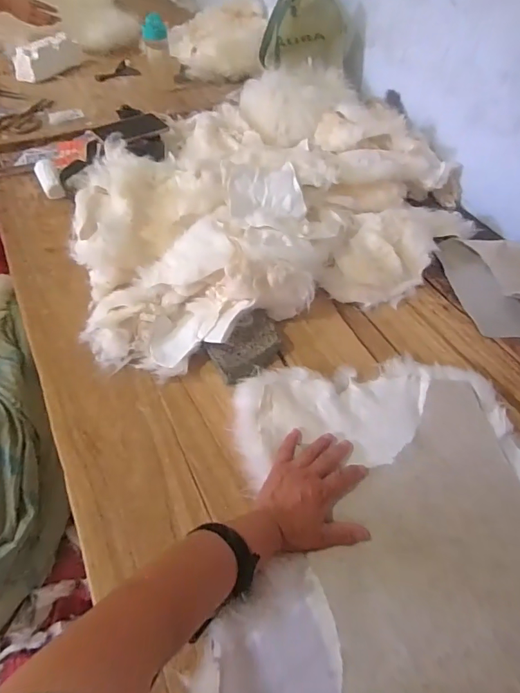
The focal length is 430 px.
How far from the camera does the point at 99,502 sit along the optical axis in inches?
22.89

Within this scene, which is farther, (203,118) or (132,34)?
(132,34)

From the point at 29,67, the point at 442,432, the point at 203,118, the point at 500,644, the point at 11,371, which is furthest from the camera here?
the point at 29,67

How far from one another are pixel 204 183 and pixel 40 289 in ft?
1.18

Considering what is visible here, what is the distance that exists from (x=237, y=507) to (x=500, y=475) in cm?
34.4

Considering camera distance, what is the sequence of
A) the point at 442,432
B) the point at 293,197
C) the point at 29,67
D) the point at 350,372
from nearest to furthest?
the point at 442,432
the point at 350,372
the point at 293,197
the point at 29,67

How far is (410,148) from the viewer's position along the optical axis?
948 millimetres

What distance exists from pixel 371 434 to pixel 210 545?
282mm

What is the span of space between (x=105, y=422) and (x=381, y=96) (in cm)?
108.0

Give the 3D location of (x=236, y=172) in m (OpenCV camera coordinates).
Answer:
(-0.045, -0.347, 0.842)

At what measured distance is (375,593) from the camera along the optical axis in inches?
19.32

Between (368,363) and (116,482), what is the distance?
404 millimetres

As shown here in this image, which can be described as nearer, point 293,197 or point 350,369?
point 350,369

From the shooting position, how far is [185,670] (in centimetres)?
47.4

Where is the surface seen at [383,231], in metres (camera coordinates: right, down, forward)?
(0.243, -0.227, 0.818)

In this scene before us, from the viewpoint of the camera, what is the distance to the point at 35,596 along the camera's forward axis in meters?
1.25

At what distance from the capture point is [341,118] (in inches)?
40.29

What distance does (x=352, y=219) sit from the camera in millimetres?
857

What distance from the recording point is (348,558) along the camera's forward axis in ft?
1.69

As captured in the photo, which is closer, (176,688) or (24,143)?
(176,688)

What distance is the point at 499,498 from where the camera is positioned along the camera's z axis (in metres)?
0.55

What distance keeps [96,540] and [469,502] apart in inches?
17.94

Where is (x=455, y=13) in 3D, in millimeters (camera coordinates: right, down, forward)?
(417, -708, 840)
